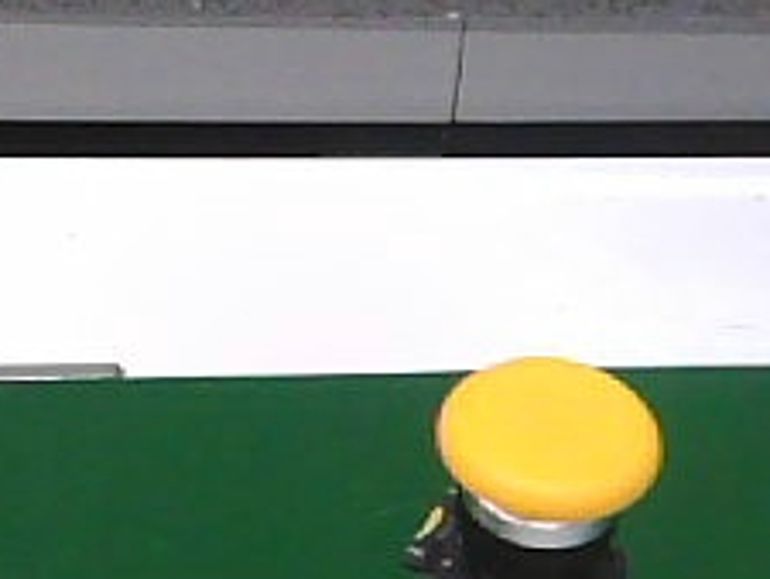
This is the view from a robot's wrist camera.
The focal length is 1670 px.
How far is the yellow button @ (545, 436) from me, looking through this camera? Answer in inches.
About 11.4 inches
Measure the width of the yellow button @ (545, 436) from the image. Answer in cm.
About 3.9 centimeters
